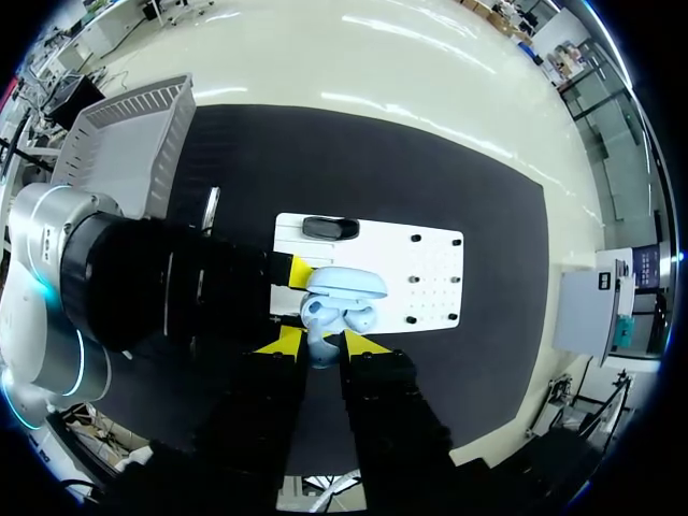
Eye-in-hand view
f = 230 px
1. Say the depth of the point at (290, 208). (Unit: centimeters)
29.8 centimeters
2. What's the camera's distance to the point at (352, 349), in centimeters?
8.9 centimeters
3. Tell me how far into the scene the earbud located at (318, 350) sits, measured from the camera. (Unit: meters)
0.105 meters
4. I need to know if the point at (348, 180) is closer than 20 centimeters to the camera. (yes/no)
No
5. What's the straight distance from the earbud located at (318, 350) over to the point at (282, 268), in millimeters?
54 millimeters
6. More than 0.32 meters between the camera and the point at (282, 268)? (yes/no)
No
